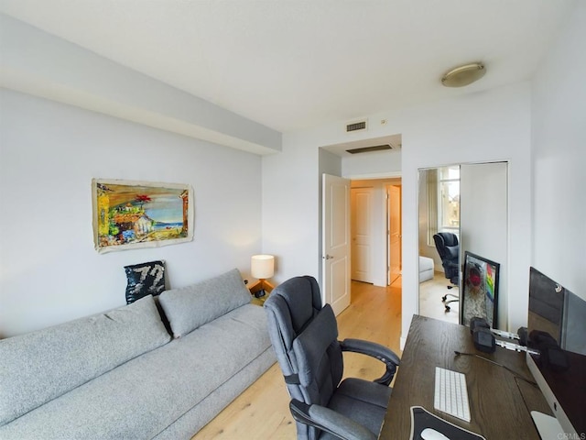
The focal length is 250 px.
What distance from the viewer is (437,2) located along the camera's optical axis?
129 centimetres

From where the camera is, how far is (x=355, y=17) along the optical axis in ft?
4.56

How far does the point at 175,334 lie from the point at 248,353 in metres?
0.65

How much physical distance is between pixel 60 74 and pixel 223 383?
92.2 inches

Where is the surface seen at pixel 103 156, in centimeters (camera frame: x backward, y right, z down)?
(-208, -157, -53)

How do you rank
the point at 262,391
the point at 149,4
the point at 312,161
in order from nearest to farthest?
the point at 149,4, the point at 262,391, the point at 312,161

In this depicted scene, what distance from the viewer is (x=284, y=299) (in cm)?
126

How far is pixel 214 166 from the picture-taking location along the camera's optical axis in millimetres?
3004

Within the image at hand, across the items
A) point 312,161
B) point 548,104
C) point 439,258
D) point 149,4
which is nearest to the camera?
point 149,4

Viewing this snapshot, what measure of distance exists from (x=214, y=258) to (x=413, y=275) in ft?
7.20

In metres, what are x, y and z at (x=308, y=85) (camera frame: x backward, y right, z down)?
(-2.14, 0.13, -1.14)

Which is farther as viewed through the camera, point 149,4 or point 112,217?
point 112,217

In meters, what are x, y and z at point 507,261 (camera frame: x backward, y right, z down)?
(-2.14, 1.82, 0.35)

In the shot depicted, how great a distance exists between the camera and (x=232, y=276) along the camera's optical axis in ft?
9.46

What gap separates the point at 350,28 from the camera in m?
1.48

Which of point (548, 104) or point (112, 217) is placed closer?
point (548, 104)

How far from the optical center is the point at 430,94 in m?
2.31

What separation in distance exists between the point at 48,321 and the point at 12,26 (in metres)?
1.85

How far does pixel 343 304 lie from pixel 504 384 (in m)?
2.68

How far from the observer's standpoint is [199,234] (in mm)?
2824

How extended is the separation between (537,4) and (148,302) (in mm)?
3164

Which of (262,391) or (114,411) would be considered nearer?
(114,411)

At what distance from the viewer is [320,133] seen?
3.13 m
